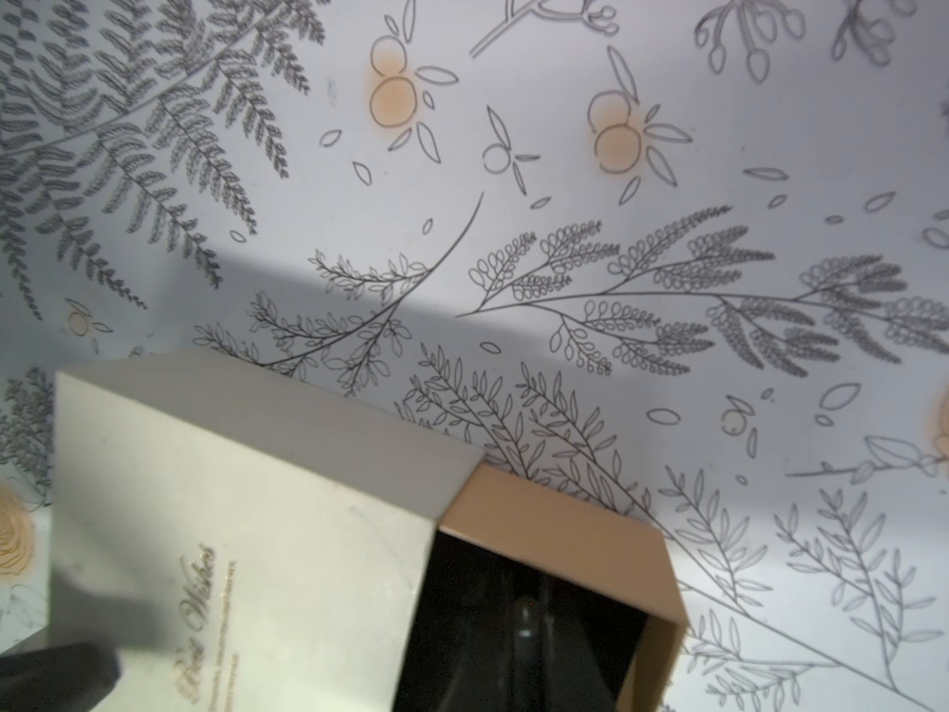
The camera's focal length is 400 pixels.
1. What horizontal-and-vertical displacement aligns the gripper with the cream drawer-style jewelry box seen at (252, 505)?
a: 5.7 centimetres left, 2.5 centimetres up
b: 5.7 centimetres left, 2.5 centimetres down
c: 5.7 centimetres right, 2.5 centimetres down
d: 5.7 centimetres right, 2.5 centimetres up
a
